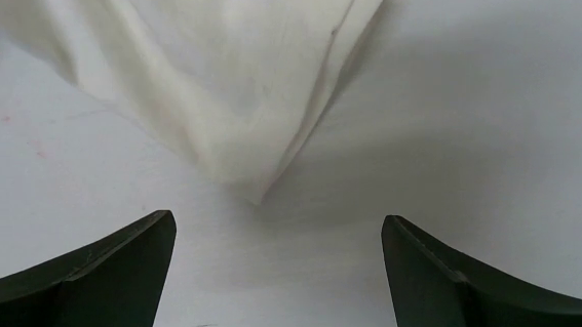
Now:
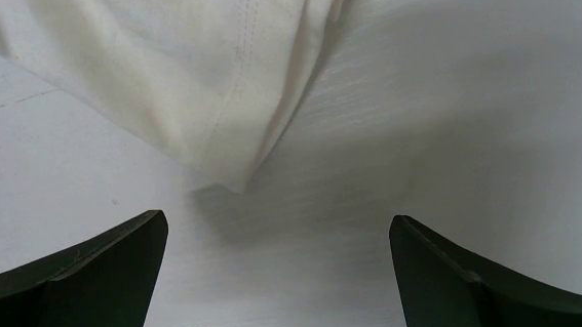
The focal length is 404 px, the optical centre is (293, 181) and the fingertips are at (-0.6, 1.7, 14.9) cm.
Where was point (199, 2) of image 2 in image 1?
[238, 51]
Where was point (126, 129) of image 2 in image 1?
[164, 146]
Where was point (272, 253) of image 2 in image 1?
[279, 254]
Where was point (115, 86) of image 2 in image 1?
[159, 111]
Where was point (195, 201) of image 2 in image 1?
[216, 208]
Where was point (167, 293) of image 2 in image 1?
[180, 291]
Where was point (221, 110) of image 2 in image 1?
[247, 134]
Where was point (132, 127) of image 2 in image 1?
[171, 145]
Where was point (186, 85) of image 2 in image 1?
[220, 113]
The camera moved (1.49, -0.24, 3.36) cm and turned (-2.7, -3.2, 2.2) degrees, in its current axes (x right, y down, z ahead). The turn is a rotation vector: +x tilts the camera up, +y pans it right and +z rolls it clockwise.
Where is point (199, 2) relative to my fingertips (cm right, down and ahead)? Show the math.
Same point in image 1: (238, 51)
Lens distortion: small
With the camera's turn undone = (238, 51) rotated by (2.7, 3.2, -2.2) degrees = (255, 32)
Disparity in x = 255 − 199 = 56 px
Pixels from centre = 255 − 293 = -38 px
Depth = (focal length × move right − pixels from centre × move ahead) ÷ disparity = (404 × 1.49 − (-38) × 3.36) ÷ 56 = (601.96 − (-127.68)) ÷ 56 = 729.64 ÷ 56 = 13.0 cm
Right of the camera = (x − centre x) × depth ÷ focal length = (199 − 293) × 13.0 ÷ 404 = -3.0 cm
Down from the camera = (y − centre y) × depth ÷ focal length = (2 − 181) × 13.0 ÷ 404 = -5.8 cm
From the fingertips = (right, down, depth) − fingertips = (-3.0, -5.8, 13.0) − (-0.6, 1.7, 14.9) = (-2.4, -7.5, -1.9) cm
Between the fingers? no
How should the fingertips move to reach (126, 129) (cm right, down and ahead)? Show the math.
Same point in image 1: (164, 146)
Lens distortion: small
With the camera's turn undone = (164, 146) rotated by (2.7, 3.2, -2.2) degrees = (186, 132)
Disparity in x = 186 − 126 = 60 px
Pixels from centre = 186 − 293 = -107 px
Depth = (focal length × move right − pixels from centre × move ahead) ÷ disparity = (404 × 1.49 − (-107) × 3.36) ÷ 60 = (601.96 − (-359.52)) ÷ 60 = 961.48 ÷ 60 = 16.0 cm
Right of the camera = (x − centre x) × depth ÷ focal length = (126 − 293) × 16.0 ÷ 404 = -6.6 cm
Down from the camera = (y − centre y) × depth ÷ focal length = (129 − 181) × 16.0 ÷ 404 = -2.1 cm
From the fingertips = (right, down, depth) − fingertips = (-6.6, -2.1, 16.0) − (-0.6, 1.7, 14.9) = (-6.0, -3.8, 1.1) cm
Between the fingers? no
